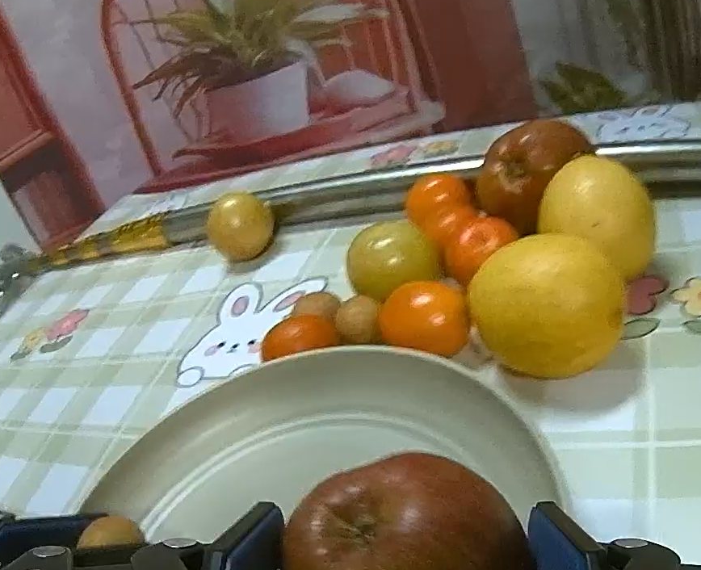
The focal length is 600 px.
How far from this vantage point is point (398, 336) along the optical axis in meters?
0.263

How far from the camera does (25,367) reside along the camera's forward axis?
43.2cm

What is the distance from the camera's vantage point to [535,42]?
633 millimetres

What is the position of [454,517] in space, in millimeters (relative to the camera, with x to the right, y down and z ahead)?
(20, 45, 112)

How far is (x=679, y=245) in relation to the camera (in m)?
0.275

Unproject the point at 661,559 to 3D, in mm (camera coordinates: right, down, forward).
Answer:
(50, 43, 80)

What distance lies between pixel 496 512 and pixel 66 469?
0.269 m

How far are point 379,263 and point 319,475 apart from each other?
0.111 m

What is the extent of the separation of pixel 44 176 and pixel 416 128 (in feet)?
1.995

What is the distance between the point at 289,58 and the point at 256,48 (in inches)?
1.77

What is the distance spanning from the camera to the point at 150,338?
0.386 m

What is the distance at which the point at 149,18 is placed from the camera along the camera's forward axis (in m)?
0.718

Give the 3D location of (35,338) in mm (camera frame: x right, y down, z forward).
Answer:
(-272, 37, 470)

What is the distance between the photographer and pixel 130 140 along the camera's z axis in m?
0.838

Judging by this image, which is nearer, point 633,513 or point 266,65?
point 633,513

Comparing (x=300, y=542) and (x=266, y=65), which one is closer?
(x=300, y=542)

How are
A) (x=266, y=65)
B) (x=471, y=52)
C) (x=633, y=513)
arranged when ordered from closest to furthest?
(x=633, y=513)
(x=471, y=52)
(x=266, y=65)

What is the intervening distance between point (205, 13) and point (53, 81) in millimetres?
277

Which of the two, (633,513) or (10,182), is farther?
(10,182)

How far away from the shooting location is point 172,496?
243 millimetres

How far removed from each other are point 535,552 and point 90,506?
0.627ft

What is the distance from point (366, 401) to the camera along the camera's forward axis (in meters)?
0.242

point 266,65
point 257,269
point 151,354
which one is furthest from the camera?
point 266,65
